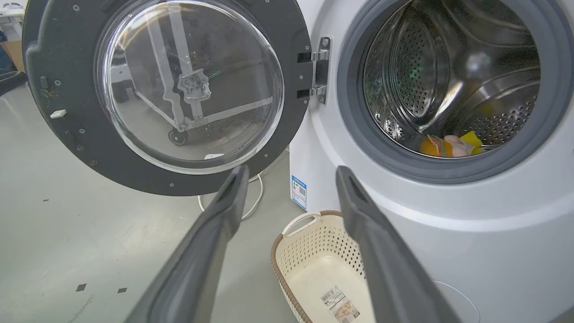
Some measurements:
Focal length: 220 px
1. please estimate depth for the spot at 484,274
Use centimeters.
35.5 centimetres
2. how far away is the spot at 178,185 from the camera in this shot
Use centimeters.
45.5 centimetres
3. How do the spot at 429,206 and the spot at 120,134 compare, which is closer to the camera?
the spot at 120,134
